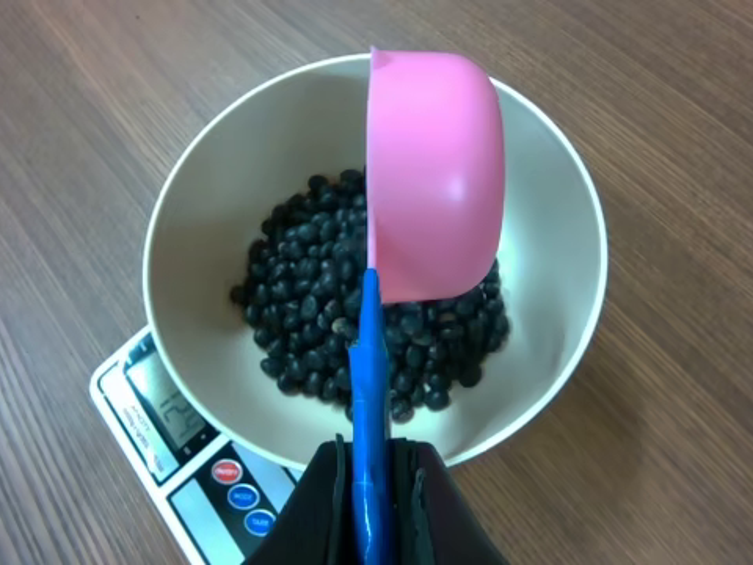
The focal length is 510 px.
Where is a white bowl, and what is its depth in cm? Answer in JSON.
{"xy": [286, 134], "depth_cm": 23.1}
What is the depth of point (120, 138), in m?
0.340
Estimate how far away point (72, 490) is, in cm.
26.3
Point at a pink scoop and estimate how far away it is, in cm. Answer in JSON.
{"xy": [436, 135], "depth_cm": 12.5}
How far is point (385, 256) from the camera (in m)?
0.134
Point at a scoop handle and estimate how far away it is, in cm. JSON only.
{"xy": [371, 360], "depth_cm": 8.8}
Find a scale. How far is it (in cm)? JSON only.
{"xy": [220, 488], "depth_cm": 23.8}
